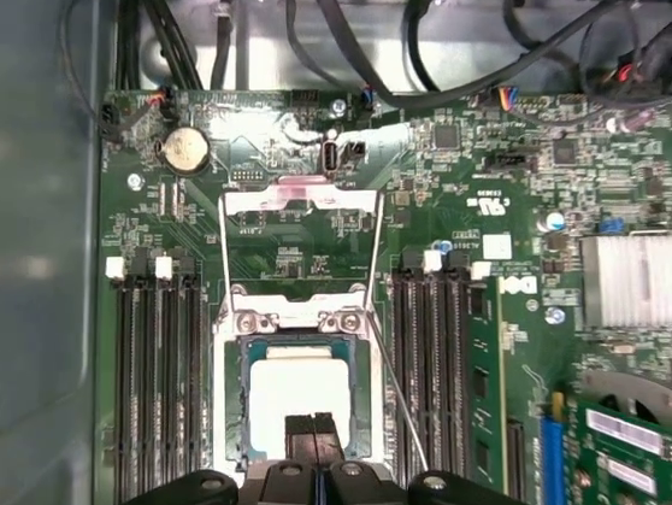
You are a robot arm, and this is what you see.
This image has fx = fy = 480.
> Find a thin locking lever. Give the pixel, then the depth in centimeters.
column 401, row 393, 21.4 centimeters
